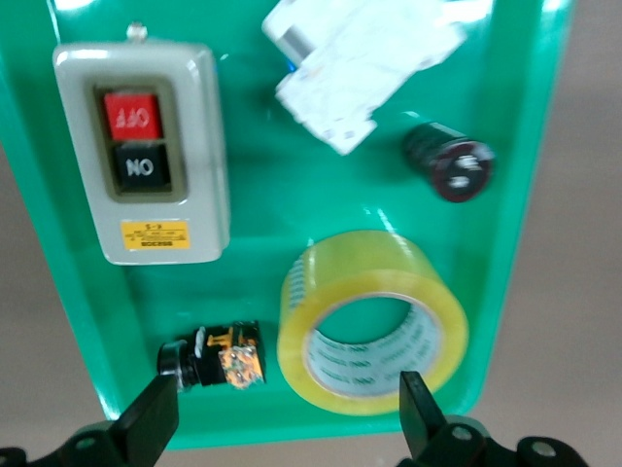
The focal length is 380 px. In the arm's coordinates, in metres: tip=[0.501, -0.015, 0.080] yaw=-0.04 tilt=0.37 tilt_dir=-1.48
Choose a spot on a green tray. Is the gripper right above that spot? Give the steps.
Green tray: pixel (253, 253)
Spot straight below the gripper: (290, 308)
Error right in the image ≈ -0.024 m
Error up in the image ≈ 0.014 m
Image right, in the arm's axes = (cos(yaw), sin(yaw)) = (cos(-0.04), sin(-0.04)) = (0.999, -0.040)
Image up, in the arm's axes = (-sin(yaw), cos(yaw)) = (0.040, 0.999)
Move = error right × image right + error up × image up = -0.024 × (0.999, -0.040) + 0.014 × (0.040, 0.999) = (-0.023, 0.015) m
Target = tip + move = (0.501, -0.015) + (-0.023, 0.015) = (0.478, 0.000) m
Distance to move = √((-0.023)² + 0.015²) = 0.027 m
Lined up (within 0.02 m)? 0.027 ≥ 0.02, so no
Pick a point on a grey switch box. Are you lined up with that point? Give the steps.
Grey switch box: pixel (146, 157)
Spot straight below the gripper: (290, 308)
Error right in the image ≈ -0.057 m
Error up in the image ≈ 0.091 m
Image right, in the arm's axes = (cos(yaw), sin(yaw)) = (cos(-0.04), sin(-0.04)) = (0.999, -0.040)
Image up, in the arm's axes = (-sin(yaw), cos(yaw)) = (0.040, 0.999)
Move = error right × image right + error up × image up = -0.057 × (0.999, -0.040) + 0.091 × (0.040, 0.999) = (-0.053, 0.093) m
Target = tip + move = (0.501, -0.015) + (-0.053, 0.093) = (0.448, 0.078) m
Distance to move = √((-0.053)² + 0.093²) = 0.107 m
Lined up (within 0.02 m)? 0.107 ≥ 0.02, so no
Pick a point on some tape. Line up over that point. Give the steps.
Tape: pixel (364, 262)
Spot straight below the gripper: (290, 308)
Error right in the image ≈ 0.042 m
Error up in the image ≈ 0.025 m
Image right, in the arm's axes = (cos(yaw), sin(yaw)) = (cos(-0.04), sin(-0.04)) = (0.999, -0.040)
Image up, in the arm's axes = (-sin(yaw), cos(yaw)) = (0.040, 0.999)
Move = error right × image right + error up × image up = 0.042 × (0.999, -0.040) + 0.025 × (0.040, 0.999) = (0.043, 0.023) m
Target = tip + move = (0.501, -0.015) + (0.043, 0.023) = (0.544, 0.008) m
Distance to move = √(0.043² + 0.023²) = 0.049 m
Lined up before the move (within 0.02 m)? 0.049 ≥ 0.02, so no
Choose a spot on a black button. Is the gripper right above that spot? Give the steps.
Black button: pixel (449, 161)
Spot straight below the gripper: (290, 308)
Error right in the image ≈ 0.077 m
Error up in the image ≈ 0.083 m
Image right, in the arm's axes = (cos(yaw), sin(yaw)) = (cos(-0.04), sin(-0.04)) = (0.999, -0.040)
Image up, in the arm's axes = (-sin(yaw), cos(yaw)) = (0.040, 0.999)
Move = error right × image right + error up × image up = 0.077 × (0.999, -0.040) + 0.083 × (0.040, 0.999) = (0.080, 0.080) m
Target = tip + move = (0.501, -0.015) + (0.080, 0.080) = (0.581, 0.065) m
Distance to move = √(0.080² + 0.080²) = 0.113 m
Lined up (within 0.02 m)? 0.113 ≥ 0.02, so no
